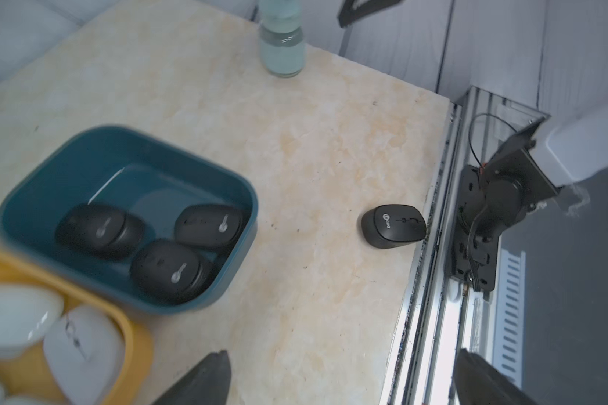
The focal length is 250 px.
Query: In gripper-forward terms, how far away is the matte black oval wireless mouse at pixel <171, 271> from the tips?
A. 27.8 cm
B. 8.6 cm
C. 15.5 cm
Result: C
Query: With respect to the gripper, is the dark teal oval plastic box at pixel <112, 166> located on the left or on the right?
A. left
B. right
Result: A
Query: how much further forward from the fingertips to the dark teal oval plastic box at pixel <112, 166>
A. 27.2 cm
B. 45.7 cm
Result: A
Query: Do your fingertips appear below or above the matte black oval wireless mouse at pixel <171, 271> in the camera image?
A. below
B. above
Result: A
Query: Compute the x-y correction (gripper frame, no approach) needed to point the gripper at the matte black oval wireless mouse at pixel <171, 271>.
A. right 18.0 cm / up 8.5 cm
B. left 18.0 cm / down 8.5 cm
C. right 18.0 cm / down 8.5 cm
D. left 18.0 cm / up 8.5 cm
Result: B
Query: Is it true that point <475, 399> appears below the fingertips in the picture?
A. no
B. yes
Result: B
